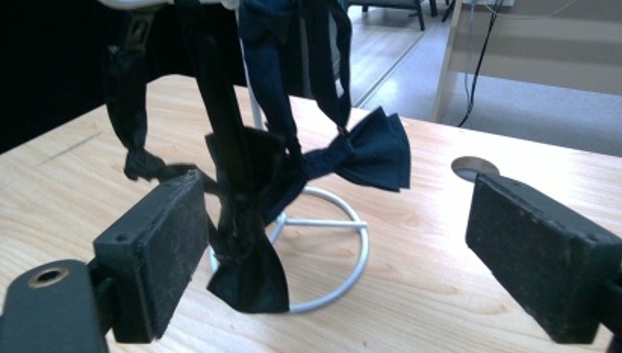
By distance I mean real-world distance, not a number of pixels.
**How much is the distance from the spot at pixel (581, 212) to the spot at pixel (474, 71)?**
Straight line: 118.4 centimeters.

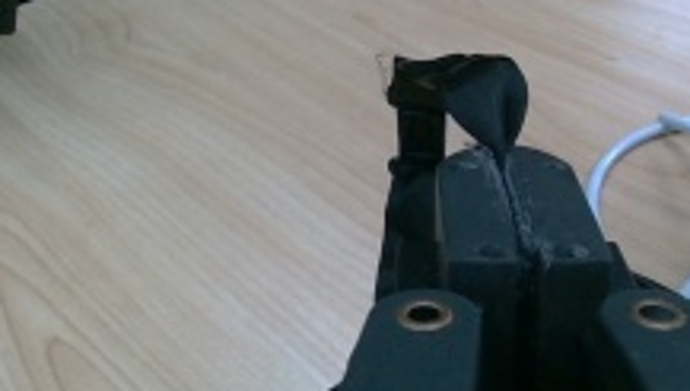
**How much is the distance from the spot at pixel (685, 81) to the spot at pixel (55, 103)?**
Straight line: 31.0 centimeters.

